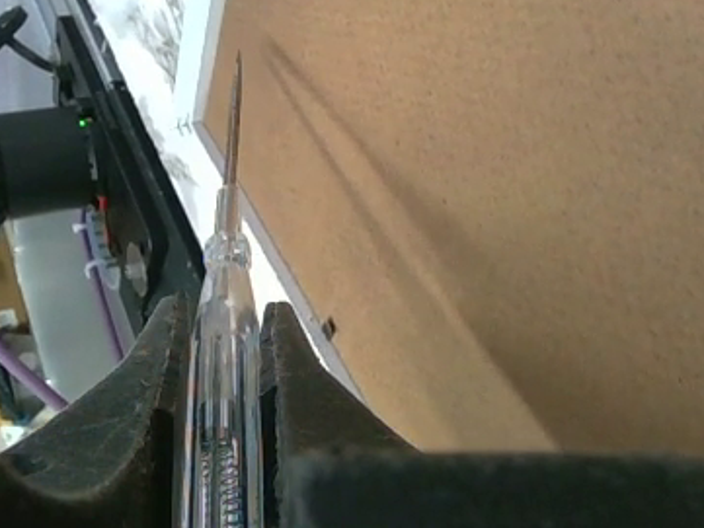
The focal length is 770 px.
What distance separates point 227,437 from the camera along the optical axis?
104 mm

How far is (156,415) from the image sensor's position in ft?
0.29

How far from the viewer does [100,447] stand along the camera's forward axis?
3.05 inches

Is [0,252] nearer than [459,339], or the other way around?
[459,339]

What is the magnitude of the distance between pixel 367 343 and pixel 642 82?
9.9cm

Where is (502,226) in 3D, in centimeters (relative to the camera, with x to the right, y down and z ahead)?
(2.7, -0.7, 14.2)

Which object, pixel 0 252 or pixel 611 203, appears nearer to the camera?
pixel 611 203

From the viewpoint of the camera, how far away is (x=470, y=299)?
0.15 meters

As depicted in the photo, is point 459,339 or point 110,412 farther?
point 459,339

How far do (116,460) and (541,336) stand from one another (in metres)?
0.09

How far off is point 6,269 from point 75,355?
6.195 feet

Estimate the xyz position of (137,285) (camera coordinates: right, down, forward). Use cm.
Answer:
(-11.9, 1.2, 41.6)

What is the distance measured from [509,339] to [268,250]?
94 mm

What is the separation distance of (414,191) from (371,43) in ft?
0.11

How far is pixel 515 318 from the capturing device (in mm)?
144

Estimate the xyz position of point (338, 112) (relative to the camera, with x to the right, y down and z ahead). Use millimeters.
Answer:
(-3, -36, 180)

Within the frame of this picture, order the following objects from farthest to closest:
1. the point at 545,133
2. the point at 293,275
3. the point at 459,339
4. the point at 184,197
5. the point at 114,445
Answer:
the point at 184,197 > the point at 293,275 > the point at 459,339 > the point at 545,133 > the point at 114,445

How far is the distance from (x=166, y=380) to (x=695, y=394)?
75 mm

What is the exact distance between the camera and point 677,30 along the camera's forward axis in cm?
10.5

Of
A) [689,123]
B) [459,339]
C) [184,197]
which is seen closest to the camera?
[689,123]

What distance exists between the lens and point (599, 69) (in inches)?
4.60

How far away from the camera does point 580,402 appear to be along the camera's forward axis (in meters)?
0.14

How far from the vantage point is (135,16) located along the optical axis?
357 mm
